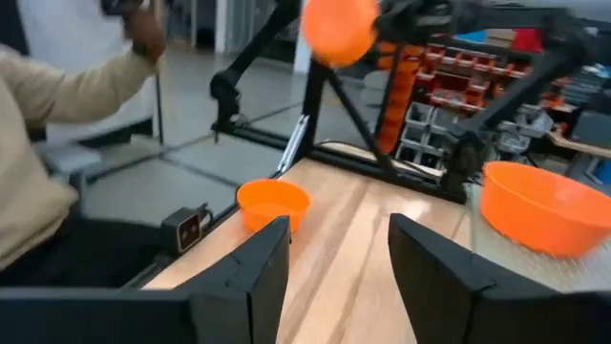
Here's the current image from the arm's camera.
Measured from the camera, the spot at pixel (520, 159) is 6.9 feet away.
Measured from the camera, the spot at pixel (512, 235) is 0.9 feet away.
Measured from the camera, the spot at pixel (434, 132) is 8.1 feet away.
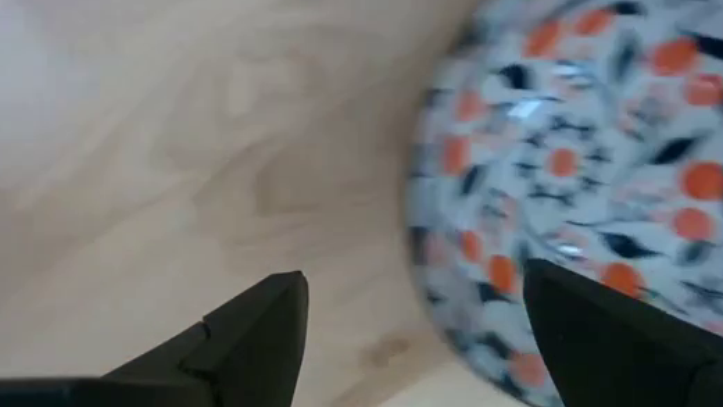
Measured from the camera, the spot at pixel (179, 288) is 0.6 feet away.
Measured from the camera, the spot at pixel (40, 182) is 0.5 feet away.
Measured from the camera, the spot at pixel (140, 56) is 0.5 feet away.
